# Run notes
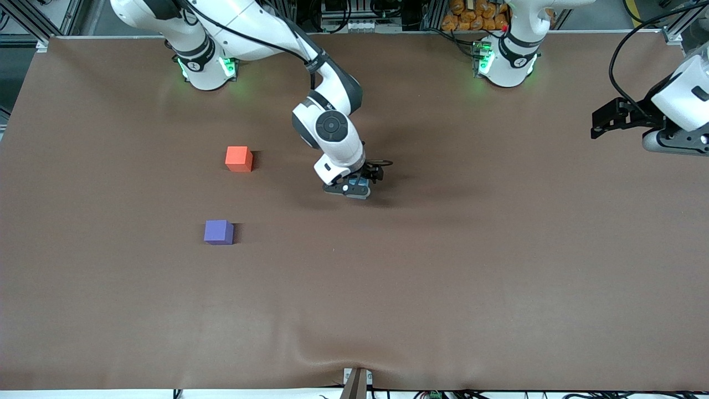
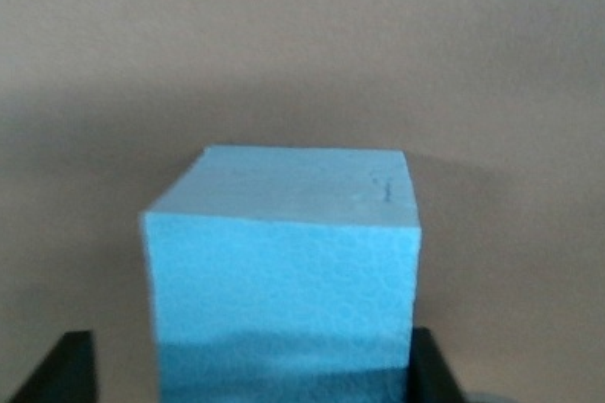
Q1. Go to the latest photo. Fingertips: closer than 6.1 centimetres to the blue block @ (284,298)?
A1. Yes

